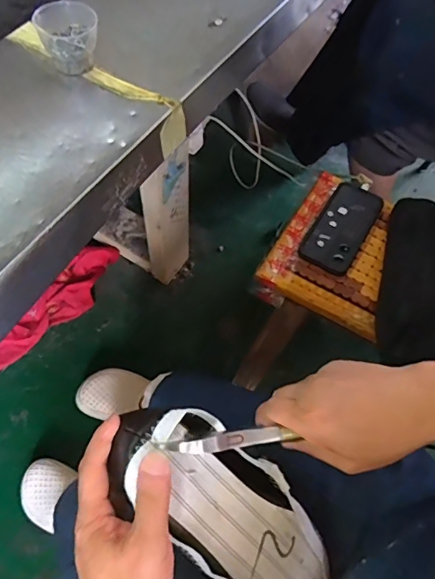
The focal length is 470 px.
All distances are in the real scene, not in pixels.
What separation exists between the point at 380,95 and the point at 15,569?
3.649 ft

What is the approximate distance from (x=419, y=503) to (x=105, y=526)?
289mm

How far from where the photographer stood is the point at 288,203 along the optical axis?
4.556 feet

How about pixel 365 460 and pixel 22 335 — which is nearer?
pixel 365 460

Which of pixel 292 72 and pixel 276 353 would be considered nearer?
pixel 276 353

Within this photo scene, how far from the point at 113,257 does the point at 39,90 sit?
2.299ft

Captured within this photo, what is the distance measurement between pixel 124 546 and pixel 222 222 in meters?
1.063

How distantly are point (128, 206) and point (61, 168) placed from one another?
30.10 inches

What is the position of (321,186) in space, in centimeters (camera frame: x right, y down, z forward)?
(17.7, -17.5, 80.0)

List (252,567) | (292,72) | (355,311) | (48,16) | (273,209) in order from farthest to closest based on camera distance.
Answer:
(292,72)
(273,209)
(355,311)
(48,16)
(252,567)

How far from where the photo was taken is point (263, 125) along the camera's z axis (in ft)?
4.410

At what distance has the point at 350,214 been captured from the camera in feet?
2.442

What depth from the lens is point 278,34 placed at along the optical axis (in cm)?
64.0

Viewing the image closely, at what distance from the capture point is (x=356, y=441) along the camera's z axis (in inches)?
13.41

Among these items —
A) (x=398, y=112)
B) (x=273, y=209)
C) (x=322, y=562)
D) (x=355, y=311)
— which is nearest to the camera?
(x=322, y=562)

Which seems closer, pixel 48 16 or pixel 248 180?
pixel 48 16

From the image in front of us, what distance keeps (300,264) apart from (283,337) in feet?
0.643

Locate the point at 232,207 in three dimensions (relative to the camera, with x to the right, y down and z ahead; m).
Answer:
(0.041, -0.232, 1.328)

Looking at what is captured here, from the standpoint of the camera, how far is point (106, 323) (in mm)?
1161

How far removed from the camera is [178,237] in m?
1.046

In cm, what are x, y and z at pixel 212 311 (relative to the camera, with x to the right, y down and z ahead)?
(-1.2, 5.5, 117.0)

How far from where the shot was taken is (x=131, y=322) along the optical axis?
1171 mm

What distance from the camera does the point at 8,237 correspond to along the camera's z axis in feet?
1.379
